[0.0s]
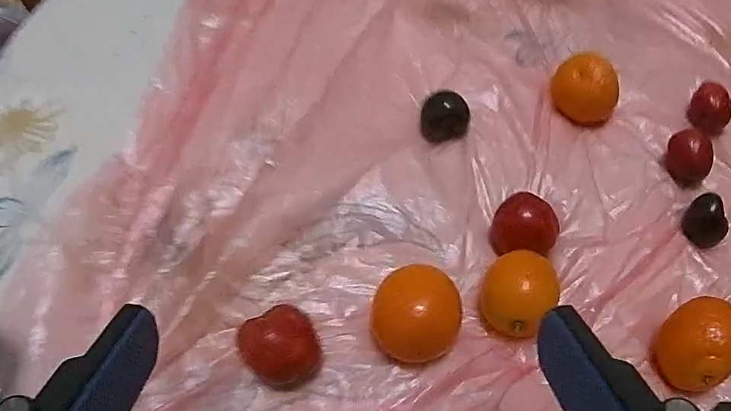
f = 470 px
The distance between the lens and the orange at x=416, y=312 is 17.6 cm.
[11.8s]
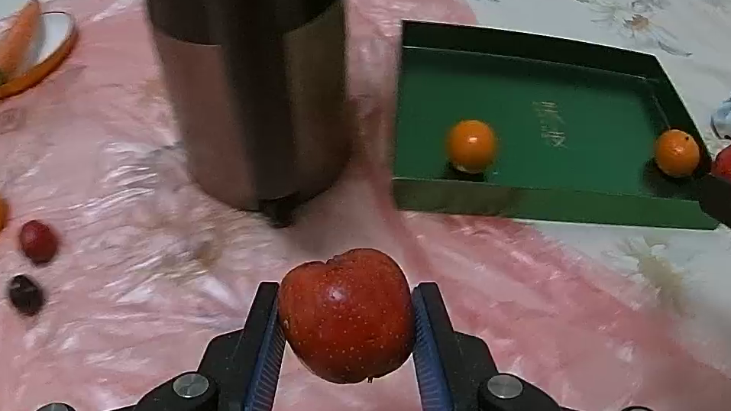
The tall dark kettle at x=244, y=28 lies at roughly 17.7 cm from the camera.
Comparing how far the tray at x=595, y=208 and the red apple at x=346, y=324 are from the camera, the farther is the tray.
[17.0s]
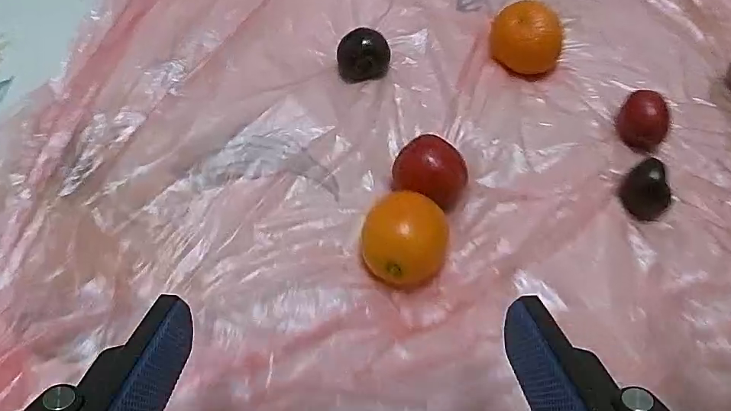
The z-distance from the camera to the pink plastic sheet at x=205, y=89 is 23.4 cm.
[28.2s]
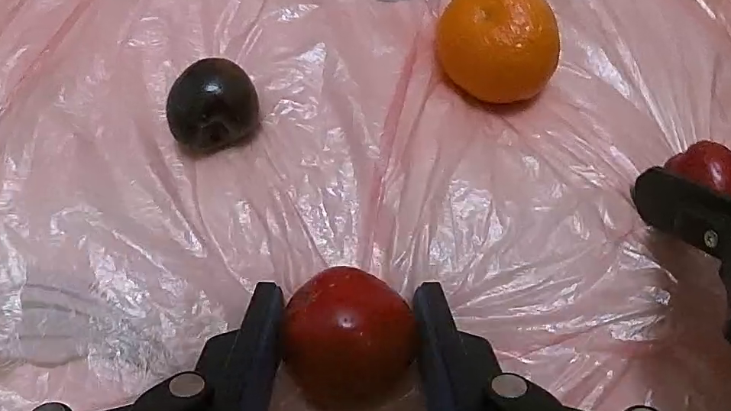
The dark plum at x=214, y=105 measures 2.8 cm across.
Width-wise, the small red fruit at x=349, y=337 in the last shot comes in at 3.2 cm.
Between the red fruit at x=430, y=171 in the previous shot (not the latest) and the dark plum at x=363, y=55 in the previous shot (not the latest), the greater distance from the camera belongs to the dark plum.
